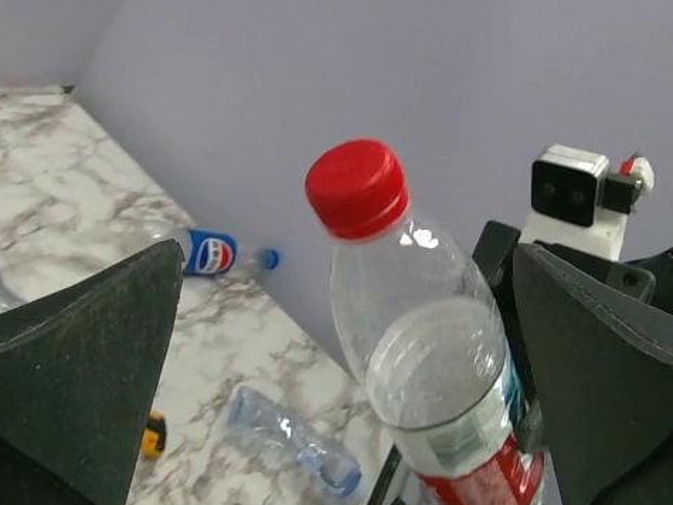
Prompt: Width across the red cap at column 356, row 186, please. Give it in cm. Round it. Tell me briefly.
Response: Around 3 centimeters across.

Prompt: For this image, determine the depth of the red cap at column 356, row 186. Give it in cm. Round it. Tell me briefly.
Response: I'd say 17 centimeters.

